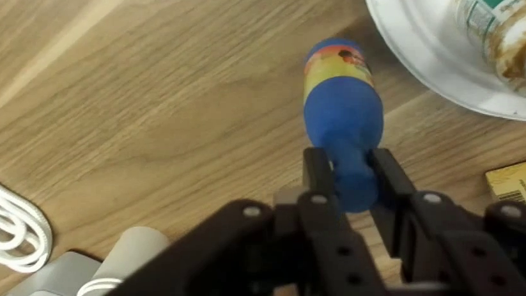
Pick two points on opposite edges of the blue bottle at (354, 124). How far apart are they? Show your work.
Physical size ≈ 3.1 cm
Opposite edges: (305, 124), (383, 124)
Size in the image = 383 − 305 = 78 px
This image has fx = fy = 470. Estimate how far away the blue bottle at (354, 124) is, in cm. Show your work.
Depth = focal length × physical size / size in the image = 470 × 3.1 / 78 = 18.7 cm
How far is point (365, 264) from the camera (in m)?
0.093
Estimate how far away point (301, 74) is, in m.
0.287
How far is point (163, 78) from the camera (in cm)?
30.0
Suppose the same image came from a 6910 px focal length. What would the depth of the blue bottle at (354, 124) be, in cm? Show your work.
Depth = focal length × physical size / size in the image = 6910 × 3.1 / 78 = 274.6 cm
